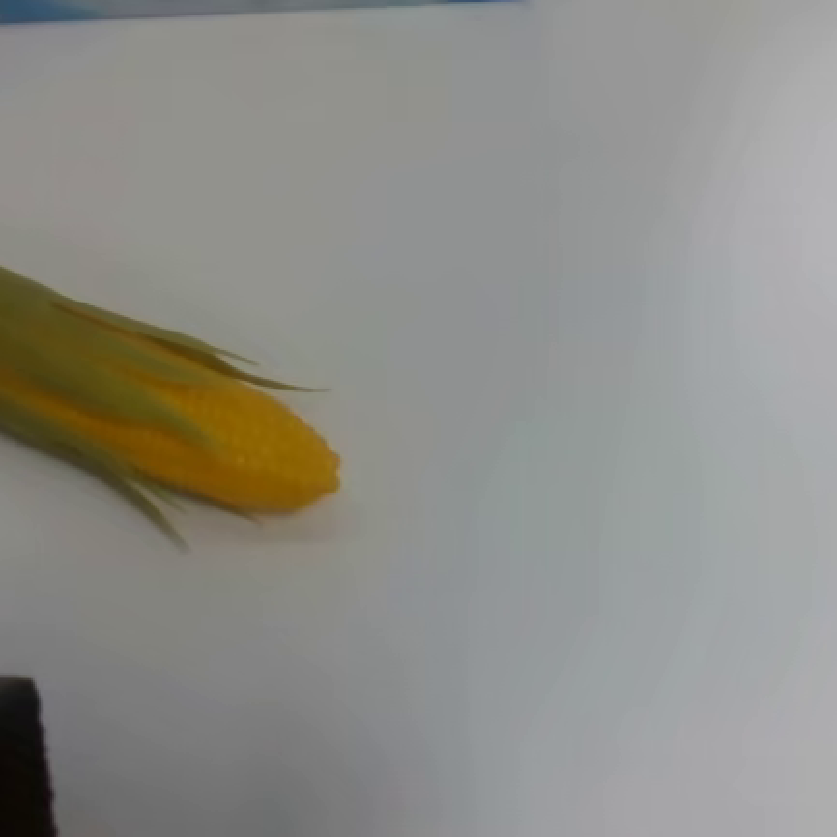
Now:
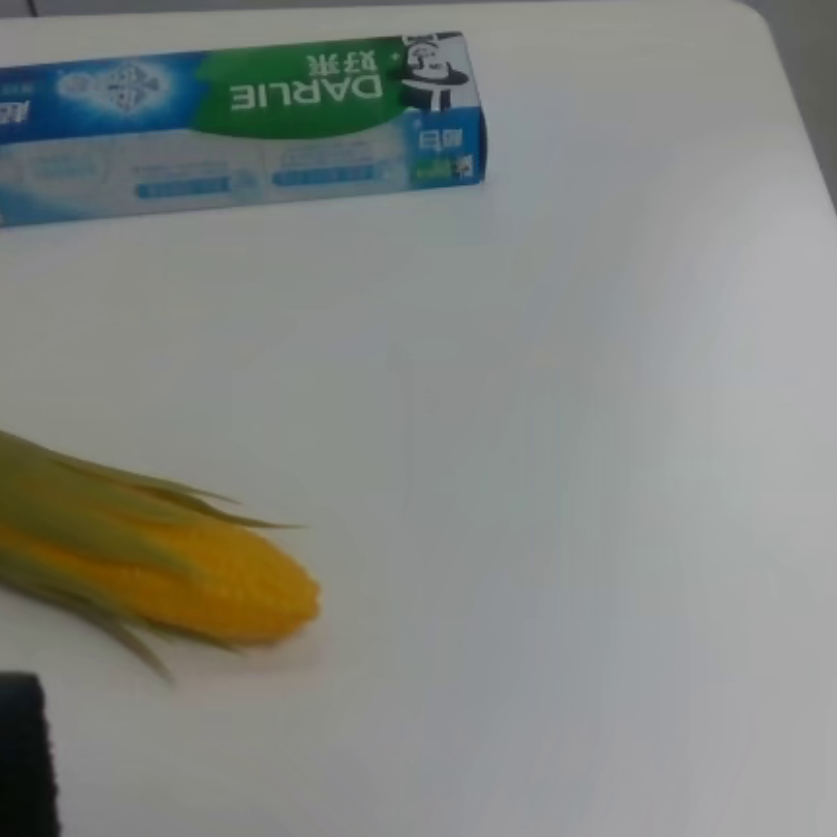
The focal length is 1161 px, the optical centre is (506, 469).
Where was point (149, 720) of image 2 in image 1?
[160, 586]
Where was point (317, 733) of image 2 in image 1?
[334, 610]
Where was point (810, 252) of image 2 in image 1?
out of view
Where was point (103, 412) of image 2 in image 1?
[111, 247]
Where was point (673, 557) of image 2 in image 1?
[715, 443]
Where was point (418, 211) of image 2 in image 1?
[458, 32]
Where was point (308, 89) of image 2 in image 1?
out of view
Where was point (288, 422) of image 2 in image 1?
[310, 270]
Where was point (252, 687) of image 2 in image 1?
[267, 558]
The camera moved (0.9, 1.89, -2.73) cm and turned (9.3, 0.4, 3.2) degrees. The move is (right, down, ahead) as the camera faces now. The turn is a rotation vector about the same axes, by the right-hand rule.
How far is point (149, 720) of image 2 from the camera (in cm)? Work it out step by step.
Match in image 1: (160, 586)
Lens distortion: small
Without the rotation = (160, 586) rotated by (-9.3, -0.4, -3.2) degrees = (153, 802)
Disparity in y = 802 - 720 = 82 px
Pixels from centre = 802 - 469 = 333 px
Depth = (focal length × move down - pixels from centre × move ahead) / disparity = (1161 × 1.89 - 333 × (-2.73)) / 82 = (2194.29 - (-909.09)) / 82 = 3103.38 / 82 = 37.8 cm
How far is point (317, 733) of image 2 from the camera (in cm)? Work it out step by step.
Match in image 1: (334, 610)
Lens distortion: small
Without the rotation = (334, 610) rotated by (-9.3, -0.4, -3.2) degrees = (333, 817)
Disparity in y = 817 - 733 = 84 px
Pixels from centre = 817 - 469 = 348 px
Depth = (focal length × move down - pixels from centre × move ahead) / disparity = (1161 × 1.89 - 348 × (-2.73)) / 84 = (2194.29 - (-950.04)) / 84 = 3144.33 / 84 = 37.4 cm
